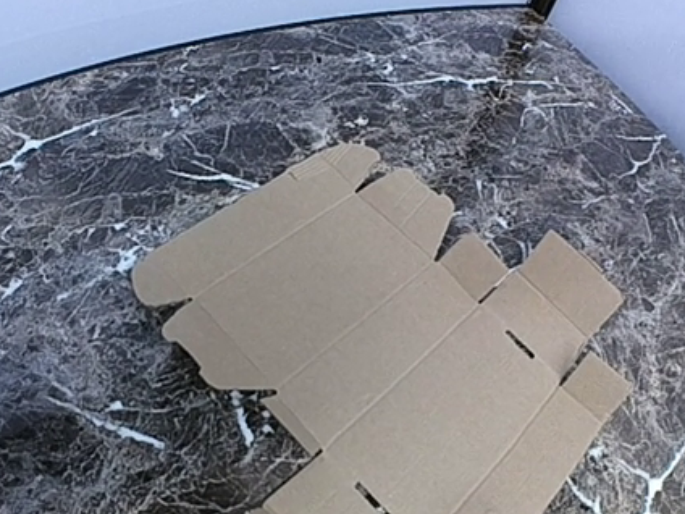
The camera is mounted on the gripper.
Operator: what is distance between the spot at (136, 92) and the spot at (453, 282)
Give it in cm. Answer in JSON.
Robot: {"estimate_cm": 33.9}
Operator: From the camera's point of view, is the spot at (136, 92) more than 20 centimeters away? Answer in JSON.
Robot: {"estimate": true}
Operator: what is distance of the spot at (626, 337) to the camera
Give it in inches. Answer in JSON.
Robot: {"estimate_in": 18.0}
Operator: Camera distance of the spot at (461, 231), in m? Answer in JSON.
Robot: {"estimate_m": 0.477}
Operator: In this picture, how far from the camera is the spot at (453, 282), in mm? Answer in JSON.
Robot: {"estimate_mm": 443}
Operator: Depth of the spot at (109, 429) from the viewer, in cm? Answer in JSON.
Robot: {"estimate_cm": 31.5}
